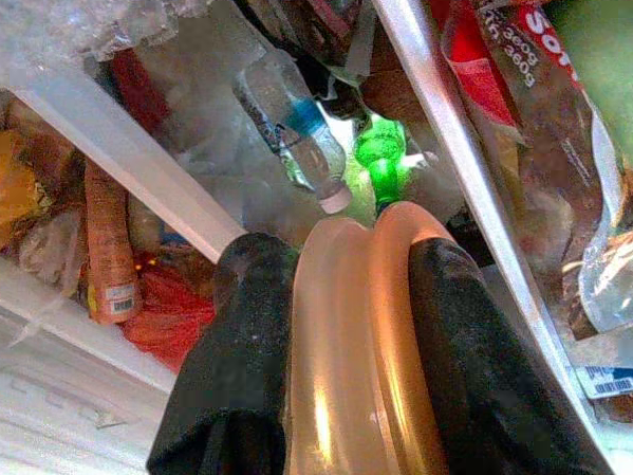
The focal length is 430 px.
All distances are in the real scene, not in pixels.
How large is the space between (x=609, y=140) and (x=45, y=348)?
46.3cm

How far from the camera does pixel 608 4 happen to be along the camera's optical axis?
0.618 feet

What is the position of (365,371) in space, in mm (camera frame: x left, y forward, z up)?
(-8, 69, -22)

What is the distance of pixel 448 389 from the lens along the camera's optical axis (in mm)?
61

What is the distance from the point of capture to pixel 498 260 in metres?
0.209

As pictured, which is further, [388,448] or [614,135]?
[614,135]

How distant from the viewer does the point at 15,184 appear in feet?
0.982

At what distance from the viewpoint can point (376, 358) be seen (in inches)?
2.75

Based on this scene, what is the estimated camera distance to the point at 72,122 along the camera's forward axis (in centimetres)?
17.7

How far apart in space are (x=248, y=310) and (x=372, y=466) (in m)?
0.030

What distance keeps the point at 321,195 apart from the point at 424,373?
30.7 cm

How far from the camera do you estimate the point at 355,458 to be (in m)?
0.063

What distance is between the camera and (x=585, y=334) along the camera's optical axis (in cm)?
22.4

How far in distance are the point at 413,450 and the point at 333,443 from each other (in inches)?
0.46

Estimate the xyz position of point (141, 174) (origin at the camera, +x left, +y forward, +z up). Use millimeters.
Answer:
(87, 212, 32)

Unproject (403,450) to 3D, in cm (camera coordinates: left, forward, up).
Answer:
(-1.3, 6.2, -3.1)

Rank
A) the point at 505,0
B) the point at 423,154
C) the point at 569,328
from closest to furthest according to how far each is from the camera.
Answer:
the point at 505,0 → the point at 569,328 → the point at 423,154

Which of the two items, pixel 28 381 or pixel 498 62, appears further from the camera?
pixel 28 381

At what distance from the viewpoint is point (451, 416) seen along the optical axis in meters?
0.060

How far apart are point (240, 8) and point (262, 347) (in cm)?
37.9

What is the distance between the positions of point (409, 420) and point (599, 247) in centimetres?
16.8

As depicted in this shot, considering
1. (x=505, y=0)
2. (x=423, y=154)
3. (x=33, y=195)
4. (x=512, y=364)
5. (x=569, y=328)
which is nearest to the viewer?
(x=512, y=364)

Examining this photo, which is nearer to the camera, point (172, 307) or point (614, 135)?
point (614, 135)
